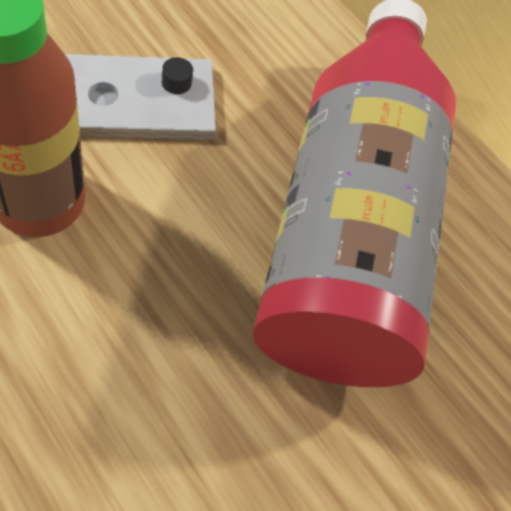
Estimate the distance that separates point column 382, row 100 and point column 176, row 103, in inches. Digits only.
4.5
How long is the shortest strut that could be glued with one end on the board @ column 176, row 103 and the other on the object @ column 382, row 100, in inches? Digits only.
1.9
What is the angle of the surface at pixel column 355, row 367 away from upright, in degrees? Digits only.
0
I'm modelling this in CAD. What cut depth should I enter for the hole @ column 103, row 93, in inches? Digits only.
0.2
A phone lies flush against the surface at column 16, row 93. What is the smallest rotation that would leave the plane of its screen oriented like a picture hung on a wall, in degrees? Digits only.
23
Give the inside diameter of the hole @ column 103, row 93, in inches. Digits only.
0.6
